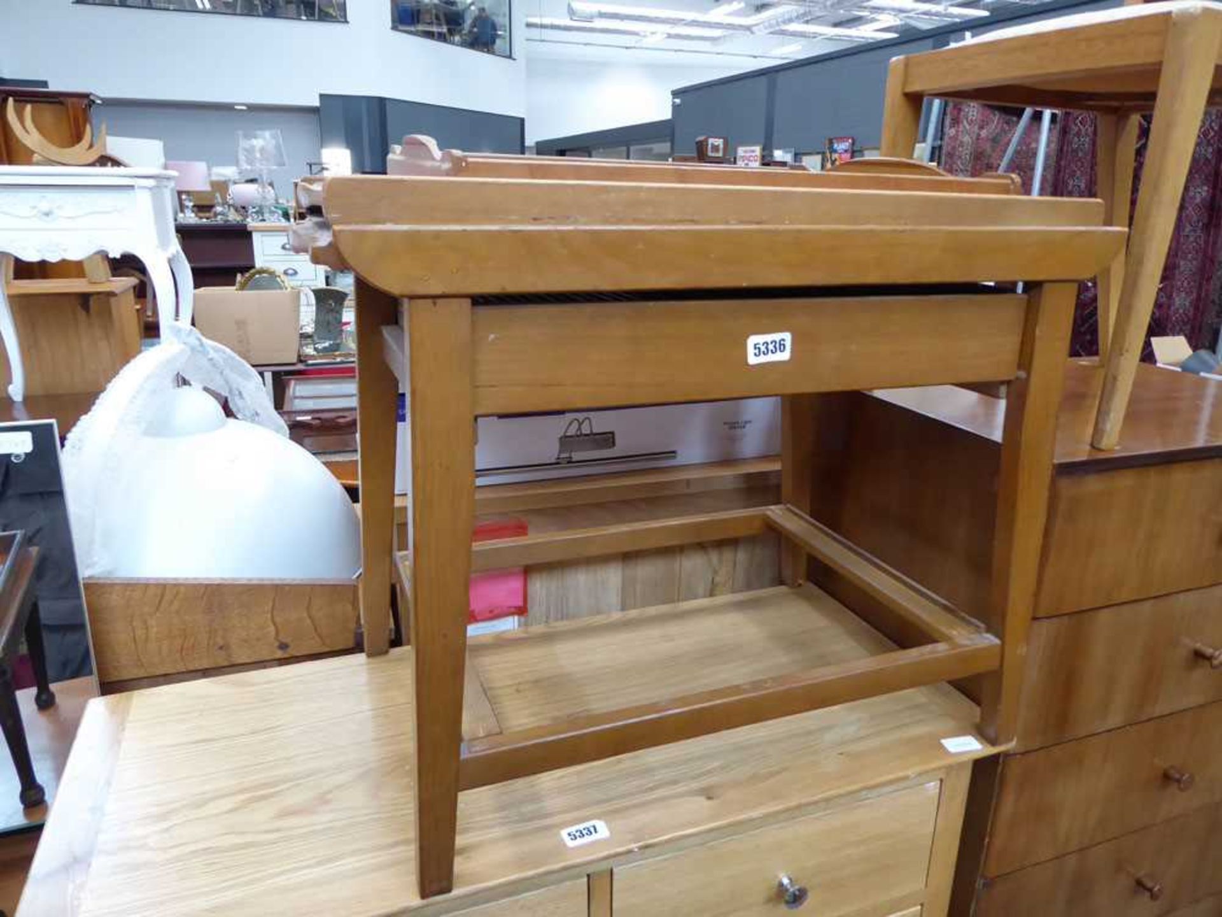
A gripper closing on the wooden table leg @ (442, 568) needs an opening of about 1.6 inches.
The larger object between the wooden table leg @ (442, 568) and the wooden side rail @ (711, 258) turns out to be the wooden side rail.
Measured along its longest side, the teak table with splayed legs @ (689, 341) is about 25.4 inches.
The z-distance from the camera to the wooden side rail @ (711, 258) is 31.9 inches.
